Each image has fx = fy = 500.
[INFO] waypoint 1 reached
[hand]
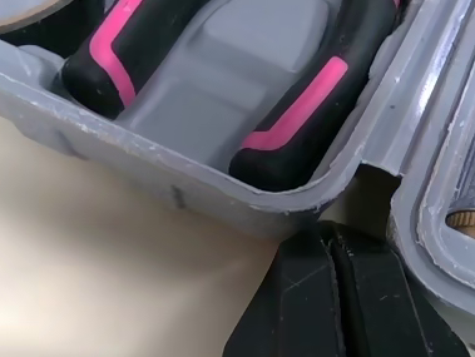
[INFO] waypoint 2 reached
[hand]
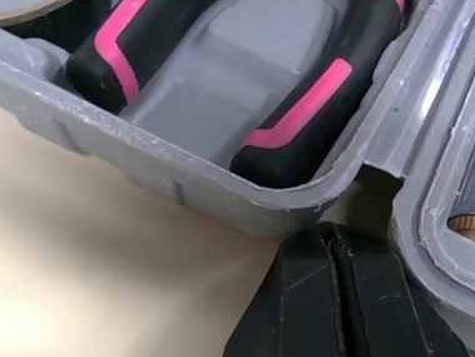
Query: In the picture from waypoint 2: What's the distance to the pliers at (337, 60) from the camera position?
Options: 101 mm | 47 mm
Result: 101 mm
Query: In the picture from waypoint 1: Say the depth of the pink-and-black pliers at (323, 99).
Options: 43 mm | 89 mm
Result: 89 mm
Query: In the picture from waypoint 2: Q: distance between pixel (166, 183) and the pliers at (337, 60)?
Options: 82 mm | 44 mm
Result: 44 mm
